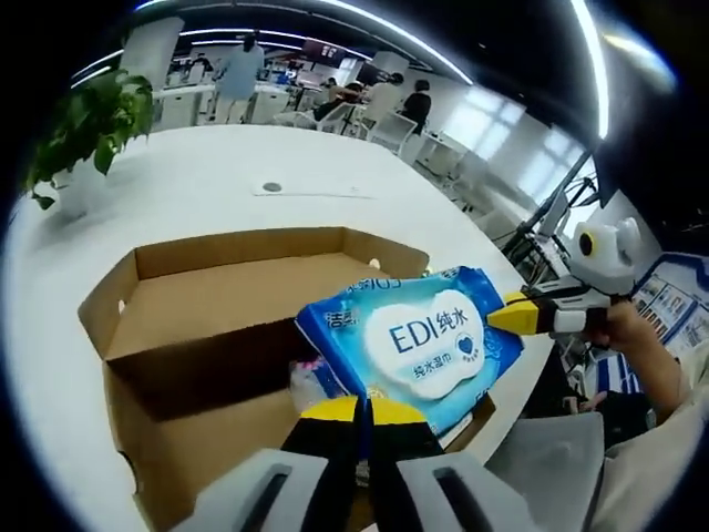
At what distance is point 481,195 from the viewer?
2.413 m

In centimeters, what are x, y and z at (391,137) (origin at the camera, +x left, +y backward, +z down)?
(-29.9, -226.9, -174.3)

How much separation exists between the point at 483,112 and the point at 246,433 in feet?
17.796

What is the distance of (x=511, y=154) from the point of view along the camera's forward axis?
3.193 m

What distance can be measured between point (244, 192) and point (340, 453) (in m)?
0.459

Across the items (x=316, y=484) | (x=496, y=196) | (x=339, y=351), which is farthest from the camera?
(x=496, y=196)

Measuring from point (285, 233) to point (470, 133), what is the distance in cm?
505.2

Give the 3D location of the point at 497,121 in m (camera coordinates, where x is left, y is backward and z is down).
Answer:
(-2.588, -3.121, -3.287)

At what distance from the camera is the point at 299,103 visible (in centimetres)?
243.9

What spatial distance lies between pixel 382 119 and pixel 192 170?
94.77 inches

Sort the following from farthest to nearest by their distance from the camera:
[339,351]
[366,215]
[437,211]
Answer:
[437,211]
[366,215]
[339,351]

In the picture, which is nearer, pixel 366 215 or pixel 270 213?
pixel 270 213

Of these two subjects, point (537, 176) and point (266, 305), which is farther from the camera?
point (537, 176)

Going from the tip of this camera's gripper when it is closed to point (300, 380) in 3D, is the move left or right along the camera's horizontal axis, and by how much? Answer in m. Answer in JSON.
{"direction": "left", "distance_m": 0.053}

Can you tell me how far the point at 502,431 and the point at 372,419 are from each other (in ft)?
1.022

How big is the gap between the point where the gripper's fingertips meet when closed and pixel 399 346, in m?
0.030

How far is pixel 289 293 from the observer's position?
0.655ft

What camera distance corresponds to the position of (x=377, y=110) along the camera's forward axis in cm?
212.8

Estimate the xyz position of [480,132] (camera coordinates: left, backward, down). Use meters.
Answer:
(-2.286, -3.461, -3.131)

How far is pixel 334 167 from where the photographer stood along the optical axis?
60.2 cm

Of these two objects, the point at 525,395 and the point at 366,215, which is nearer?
the point at 525,395

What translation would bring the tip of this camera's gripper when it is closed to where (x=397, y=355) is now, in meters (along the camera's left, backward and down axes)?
(-0.021, -0.006, -0.013)

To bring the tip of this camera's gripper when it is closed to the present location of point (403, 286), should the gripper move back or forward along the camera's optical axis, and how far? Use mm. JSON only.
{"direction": "forward", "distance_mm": 43}

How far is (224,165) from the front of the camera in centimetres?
41.9

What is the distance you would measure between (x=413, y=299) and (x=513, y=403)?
0.317m

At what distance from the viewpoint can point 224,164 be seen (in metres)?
0.421

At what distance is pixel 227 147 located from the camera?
1.588 ft
